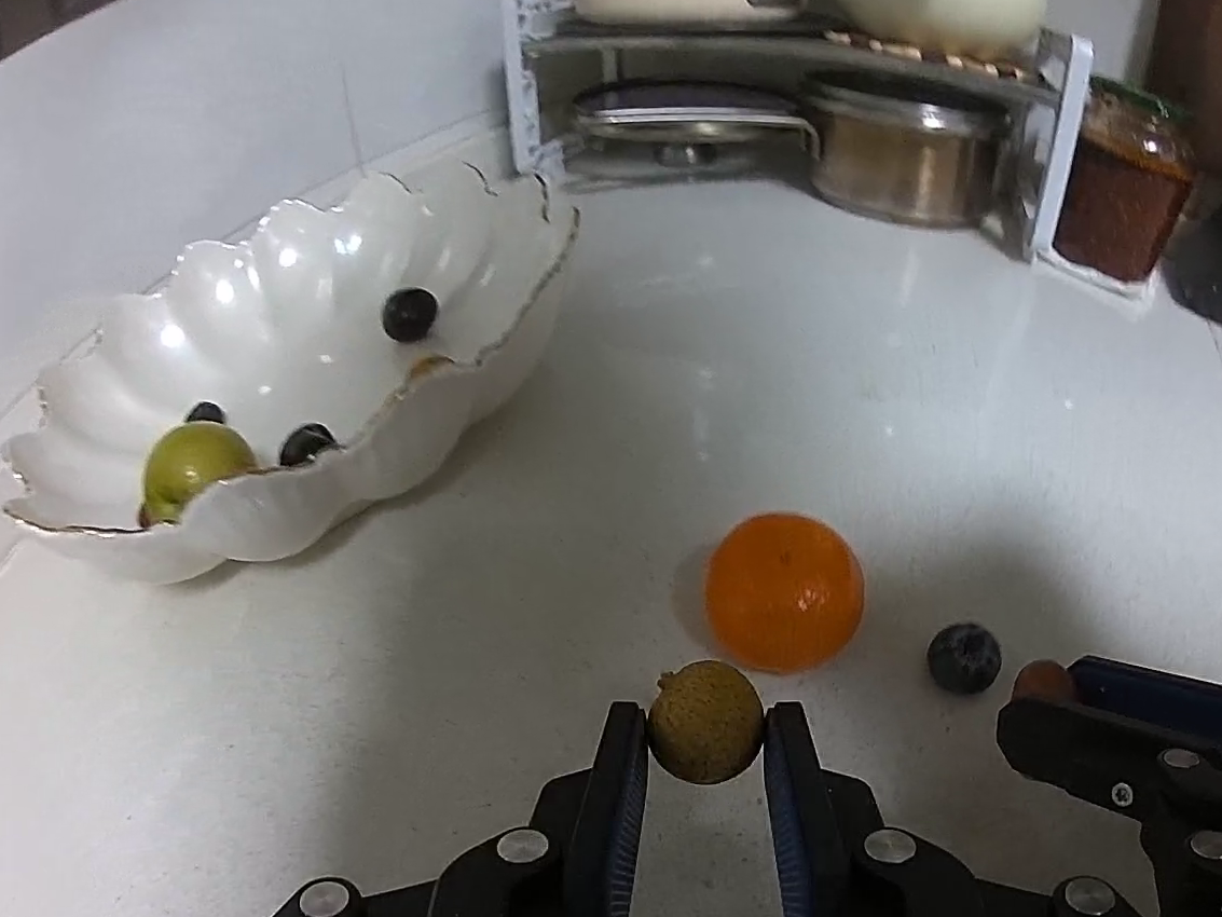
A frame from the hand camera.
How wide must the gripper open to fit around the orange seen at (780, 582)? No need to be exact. The orange seen at (780, 582): about 4 cm.
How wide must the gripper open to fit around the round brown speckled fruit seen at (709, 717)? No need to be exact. The round brown speckled fruit seen at (709, 717): about 2 cm.
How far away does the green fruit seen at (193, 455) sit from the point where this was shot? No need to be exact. 18 cm or so.
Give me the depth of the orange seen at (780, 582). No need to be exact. About 17 cm from the camera.
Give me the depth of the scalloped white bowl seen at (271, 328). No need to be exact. Somewhere near 31 cm.
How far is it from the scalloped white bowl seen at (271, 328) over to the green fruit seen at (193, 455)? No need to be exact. roughly 17 cm
